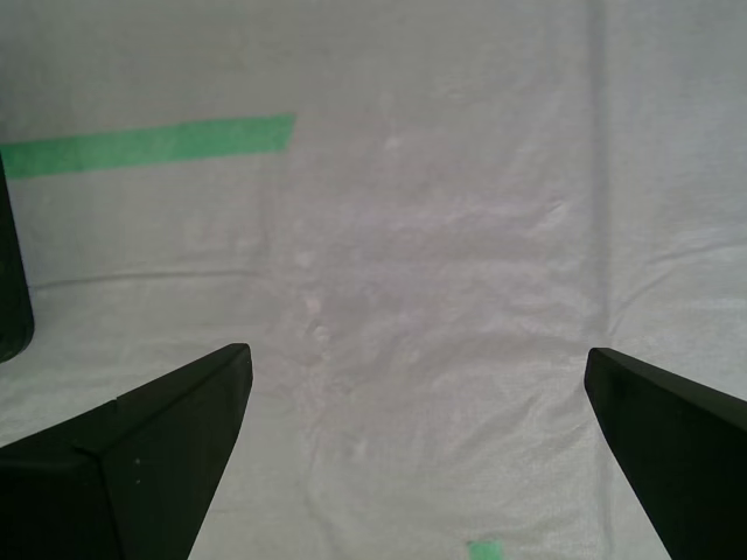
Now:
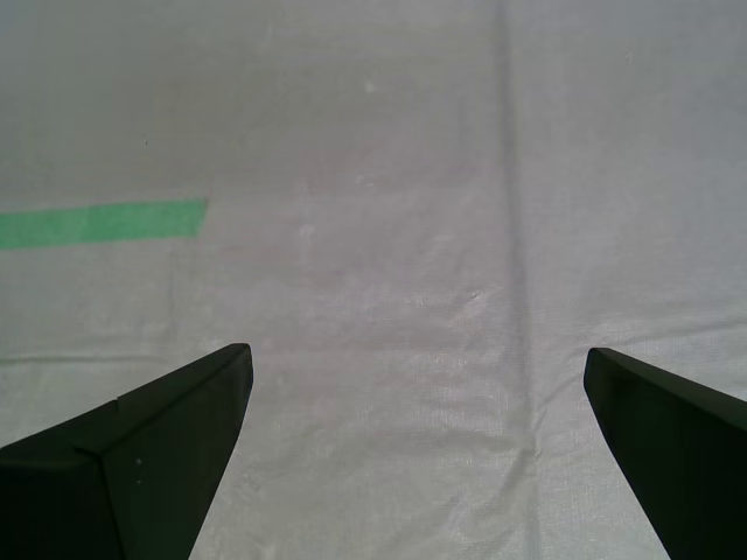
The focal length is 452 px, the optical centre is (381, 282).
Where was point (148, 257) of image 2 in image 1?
[238, 173]
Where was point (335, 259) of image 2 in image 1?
[421, 172]
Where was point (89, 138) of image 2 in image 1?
[174, 53]
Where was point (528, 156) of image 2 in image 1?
[614, 62]
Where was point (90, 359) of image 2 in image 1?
[188, 274]
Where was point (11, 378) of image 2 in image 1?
[116, 293]
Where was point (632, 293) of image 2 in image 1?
[712, 201]
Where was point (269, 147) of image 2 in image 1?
[353, 58]
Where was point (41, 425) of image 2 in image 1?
[147, 336]
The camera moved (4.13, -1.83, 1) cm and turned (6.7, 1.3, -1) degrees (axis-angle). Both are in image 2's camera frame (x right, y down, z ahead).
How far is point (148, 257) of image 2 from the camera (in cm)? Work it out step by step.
Match in image 1: (238, 173)
Lens distortion: small
Without the rotation = (238, 173) rotated by (-6.7, -1.3, 1) degrees = (231, 225)
Parallax in x = 231 - 148 = 83 px
Pixels from centre = 231 - 381 = -150 px
Depth = (focal length * move right - pixels from centre * move ahead) / parallax = (452 * 4.13 - (-150) * 1) / 83 = (1866.76 - (-150)) / 83 = 2016.76 / 83 = 24.3 cm
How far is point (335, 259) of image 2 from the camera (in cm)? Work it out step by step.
Match in image 1: (421, 172)
Lens distortion: small
Without the rotation = (421, 172) rotated by (-6.7, -1.3, 1) degrees = (411, 227)
Parallax in x = 411 - 335 = 76 px
Pixels from centre = 411 - 381 = 30 px
Depth = (focal length * move right - pixels from centre * move ahead) / parallax = (452 * 4.13 - 30 * 1) / 76 = (1866.76 - 30) / 76 = 1836.76 / 76 = 24.2 cm
